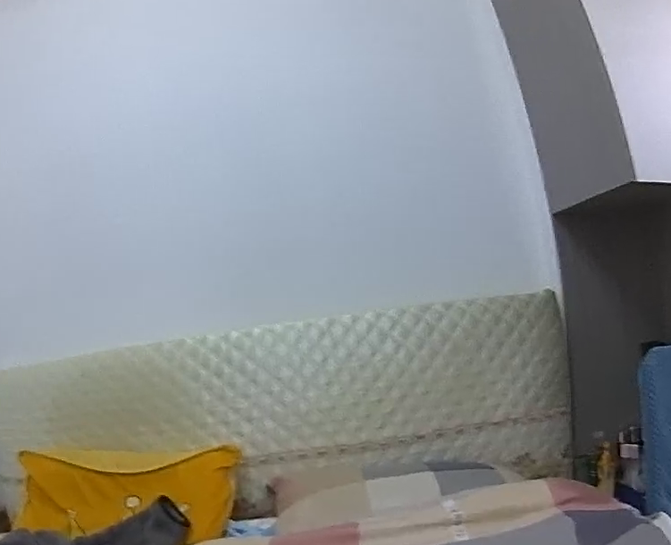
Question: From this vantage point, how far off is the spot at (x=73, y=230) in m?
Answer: 1.58 m

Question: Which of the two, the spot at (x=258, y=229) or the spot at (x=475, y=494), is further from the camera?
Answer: the spot at (x=258, y=229)

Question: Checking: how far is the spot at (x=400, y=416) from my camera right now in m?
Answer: 1.44 m

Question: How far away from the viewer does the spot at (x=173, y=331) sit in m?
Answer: 1.54 m

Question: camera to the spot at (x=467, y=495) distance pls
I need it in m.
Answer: 1.12 m

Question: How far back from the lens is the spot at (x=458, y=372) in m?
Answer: 1.46 m

